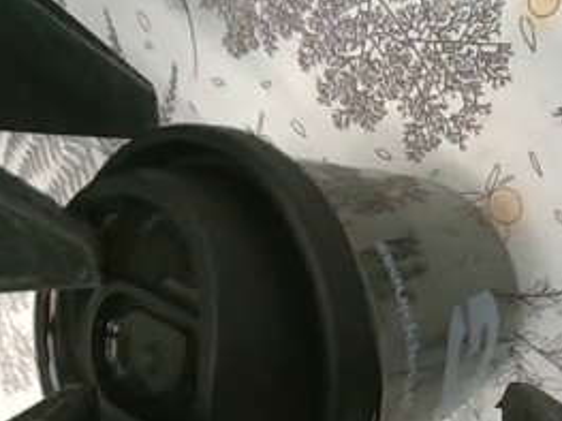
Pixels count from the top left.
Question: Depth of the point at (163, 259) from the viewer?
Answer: 0.158 meters

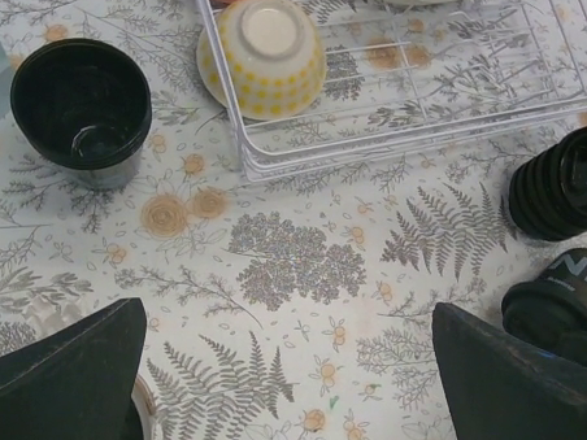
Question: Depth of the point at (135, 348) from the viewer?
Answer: 0.141 meters

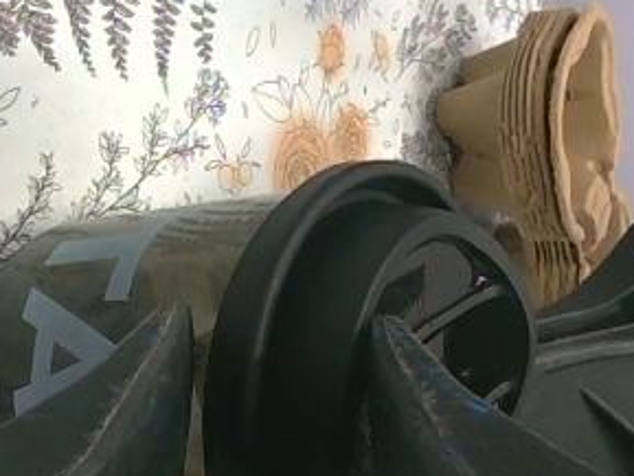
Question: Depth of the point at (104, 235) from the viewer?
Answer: 0.194 meters

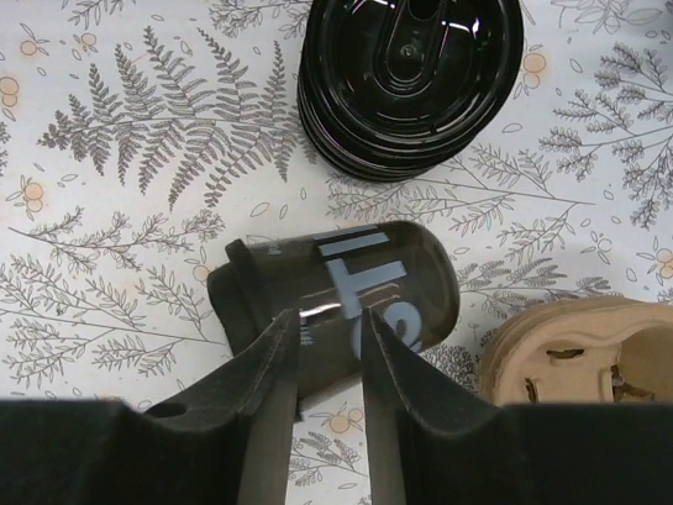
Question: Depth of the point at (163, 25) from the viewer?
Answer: 0.270 meters

